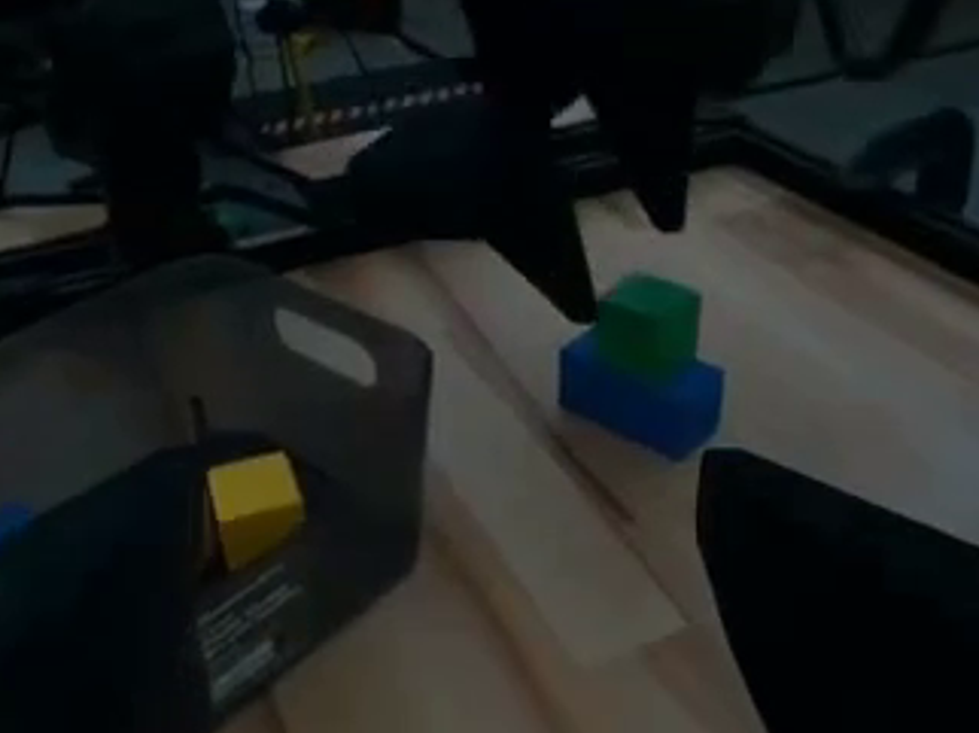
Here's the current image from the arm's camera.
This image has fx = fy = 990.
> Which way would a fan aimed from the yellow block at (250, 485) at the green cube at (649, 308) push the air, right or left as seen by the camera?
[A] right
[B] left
A
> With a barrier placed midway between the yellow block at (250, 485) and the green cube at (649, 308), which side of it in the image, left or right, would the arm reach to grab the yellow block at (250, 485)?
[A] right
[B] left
B
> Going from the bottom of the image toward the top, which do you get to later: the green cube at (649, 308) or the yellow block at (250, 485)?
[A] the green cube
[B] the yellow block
A
